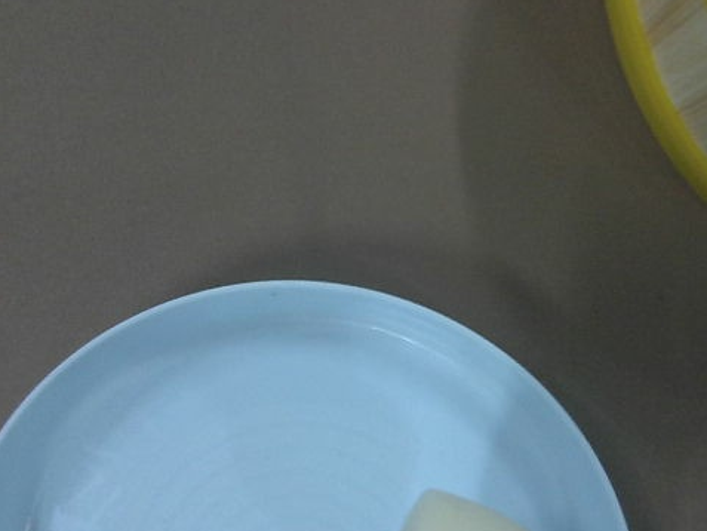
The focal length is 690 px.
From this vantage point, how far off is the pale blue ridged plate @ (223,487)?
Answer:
20.0 cm.
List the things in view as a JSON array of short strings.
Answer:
["light blue plate", "off-white object on the plate", "round object with a yellow rim"]
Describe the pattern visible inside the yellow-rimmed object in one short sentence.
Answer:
It has a pale, streaky pattern that looks like light wood grain.
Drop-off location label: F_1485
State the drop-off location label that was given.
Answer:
F_1485
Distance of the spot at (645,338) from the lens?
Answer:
19.2 cm.
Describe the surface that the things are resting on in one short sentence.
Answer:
They rest on a plain, matte grey-brown surface.
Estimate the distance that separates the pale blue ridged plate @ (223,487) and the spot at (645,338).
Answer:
12.9 cm.
